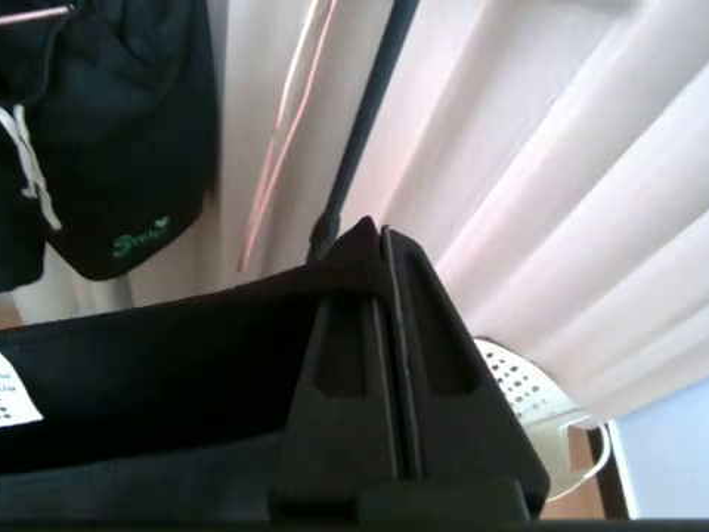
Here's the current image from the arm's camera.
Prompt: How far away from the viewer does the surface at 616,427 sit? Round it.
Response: The depth is 56 inches.

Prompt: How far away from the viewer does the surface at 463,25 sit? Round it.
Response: The depth is 26 inches.

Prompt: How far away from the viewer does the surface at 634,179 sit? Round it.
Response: The depth is 30 inches.

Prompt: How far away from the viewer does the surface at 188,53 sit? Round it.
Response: The depth is 23 inches.

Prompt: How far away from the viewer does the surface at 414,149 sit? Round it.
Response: The depth is 33 inches.

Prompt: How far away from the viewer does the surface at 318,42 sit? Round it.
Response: The depth is 27 inches.

